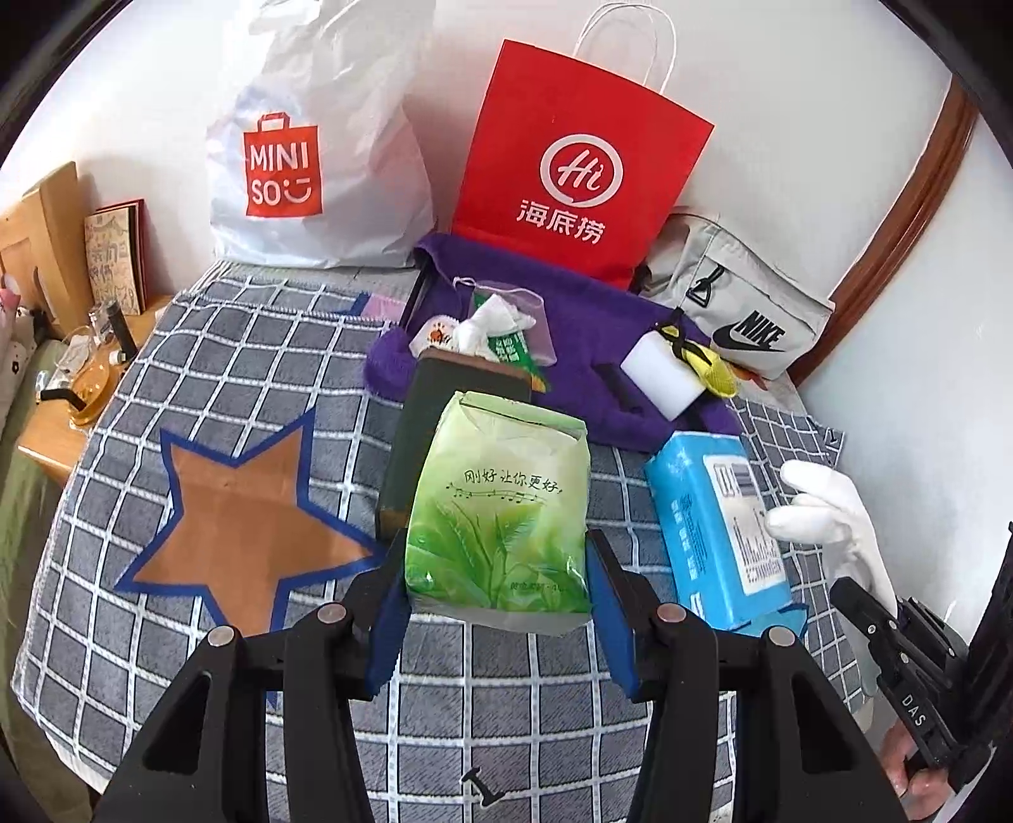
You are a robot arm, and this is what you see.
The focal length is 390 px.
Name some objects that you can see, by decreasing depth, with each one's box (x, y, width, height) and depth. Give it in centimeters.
white Nike bag: [641, 211, 193, 168]; 42.5 cm
purple cloth: [365, 233, 375, 220]; 42.0 cm
red paper bag: [451, 41, 262, 248]; 31.3 cm
book: [375, 348, 156, 195]; 24.1 cm
red paper bag: [243, 112, 80, 106]; 23.5 cm
blue tissue pack: [645, 432, 161, 204]; 22.5 cm
green white plastic packet: [405, 392, 185, 242]; 10.6 cm

